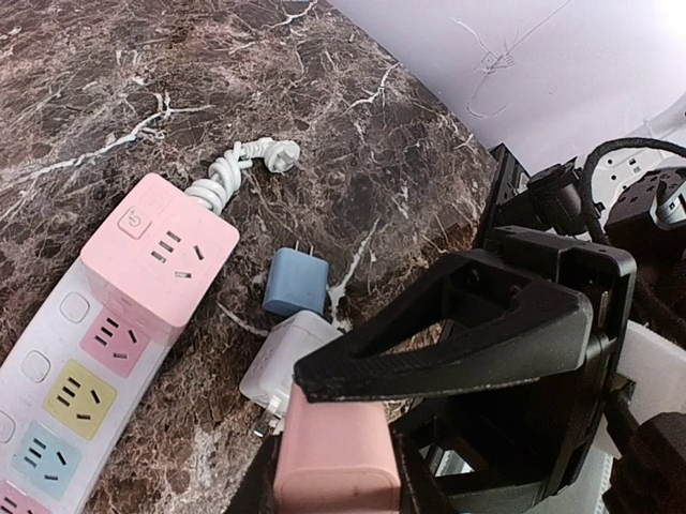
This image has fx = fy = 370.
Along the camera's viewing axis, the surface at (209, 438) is 21.0 centimetres out.
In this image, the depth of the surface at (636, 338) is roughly 8.9 centimetres.
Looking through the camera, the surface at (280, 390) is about 19.2 centimetres away.
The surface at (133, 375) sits 17.7 centimetres from the camera.
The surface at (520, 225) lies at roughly 44.2 centimetres from the camera.
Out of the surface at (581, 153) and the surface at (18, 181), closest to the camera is the surface at (18, 181).
